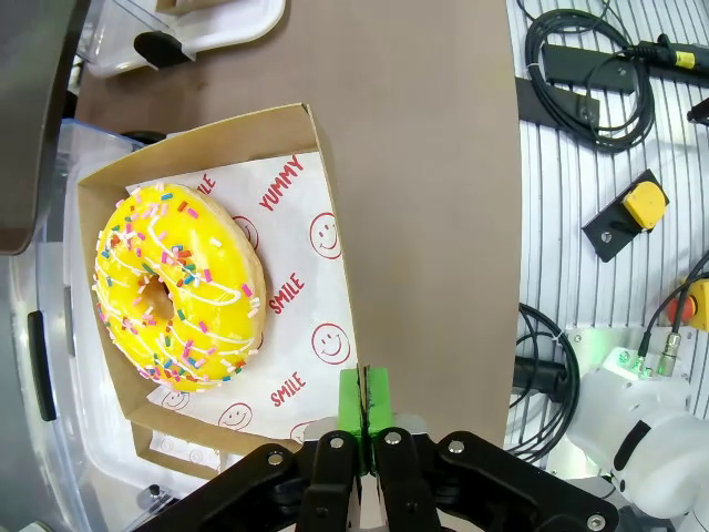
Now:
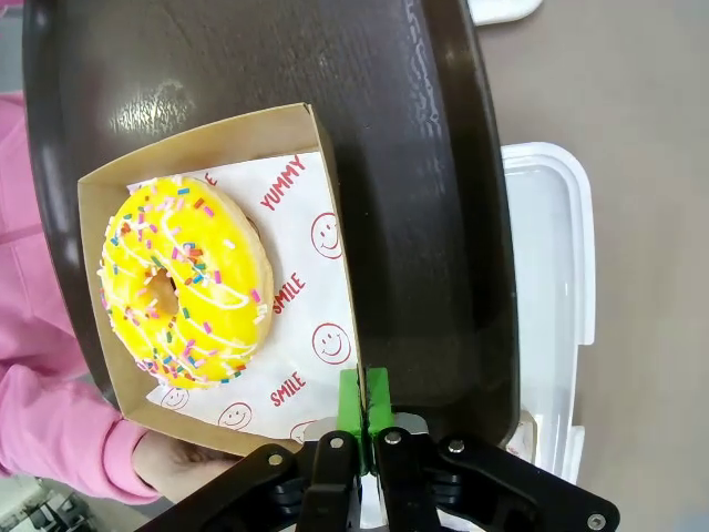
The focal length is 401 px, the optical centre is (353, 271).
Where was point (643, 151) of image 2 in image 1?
[334, 138]
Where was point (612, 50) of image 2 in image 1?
[325, 61]
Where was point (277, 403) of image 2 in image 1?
moved
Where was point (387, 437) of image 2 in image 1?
on the gripper
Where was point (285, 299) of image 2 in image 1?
moved
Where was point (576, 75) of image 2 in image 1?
[289, 81]
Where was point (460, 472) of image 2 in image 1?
on the gripper
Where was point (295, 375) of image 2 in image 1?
moved
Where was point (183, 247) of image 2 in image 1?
moved
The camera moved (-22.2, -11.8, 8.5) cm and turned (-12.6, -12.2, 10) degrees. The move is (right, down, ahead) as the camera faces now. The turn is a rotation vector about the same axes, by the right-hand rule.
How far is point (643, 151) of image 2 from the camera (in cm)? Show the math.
Match in image 1: (334, 138)
Lens distortion: too large to triangulate
Depth ≈ 27.3 cm
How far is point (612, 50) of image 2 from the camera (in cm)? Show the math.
Match in image 1: (325, 61)
Lens distortion: too large to triangulate
Depth ≈ 25.6 cm
